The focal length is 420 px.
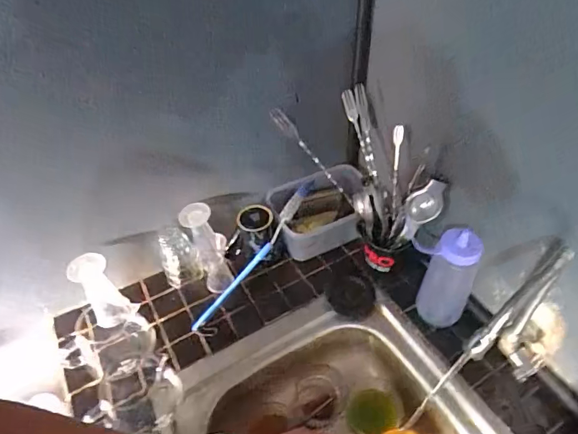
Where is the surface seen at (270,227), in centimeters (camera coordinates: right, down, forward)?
(-3.2, 1.8, 75.2)

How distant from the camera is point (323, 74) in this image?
89.3cm

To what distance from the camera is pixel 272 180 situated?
75.8 centimetres

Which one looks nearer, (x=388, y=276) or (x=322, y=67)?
(x=388, y=276)

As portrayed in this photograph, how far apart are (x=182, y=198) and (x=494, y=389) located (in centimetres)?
56.9

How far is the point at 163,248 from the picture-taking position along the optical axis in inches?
27.57

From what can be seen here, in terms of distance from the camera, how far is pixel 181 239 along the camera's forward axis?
0.72 meters

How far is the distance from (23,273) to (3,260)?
0.04 m

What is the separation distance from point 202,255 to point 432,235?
1.345 feet

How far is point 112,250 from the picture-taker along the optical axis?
28.24 inches

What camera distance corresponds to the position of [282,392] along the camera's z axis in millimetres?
681

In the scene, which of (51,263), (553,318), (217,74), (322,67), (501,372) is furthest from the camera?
(322,67)

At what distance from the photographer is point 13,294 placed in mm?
700

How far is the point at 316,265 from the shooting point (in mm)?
791

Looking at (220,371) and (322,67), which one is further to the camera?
(322,67)

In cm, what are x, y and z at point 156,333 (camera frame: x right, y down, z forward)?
(-22.0, 19.4, 71.9)

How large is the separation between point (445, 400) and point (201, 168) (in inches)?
20.02

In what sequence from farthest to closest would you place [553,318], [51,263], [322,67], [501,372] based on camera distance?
[322,67]
[51,263]
[501,372]
[553,318]

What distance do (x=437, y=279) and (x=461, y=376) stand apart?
0.514ft

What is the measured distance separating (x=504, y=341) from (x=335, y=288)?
0.959 ft

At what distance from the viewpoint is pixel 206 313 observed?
0.71m

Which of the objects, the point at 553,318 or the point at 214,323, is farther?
the point at 214,323

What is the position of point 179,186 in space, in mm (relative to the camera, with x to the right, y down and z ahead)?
(-178, -50, 696)
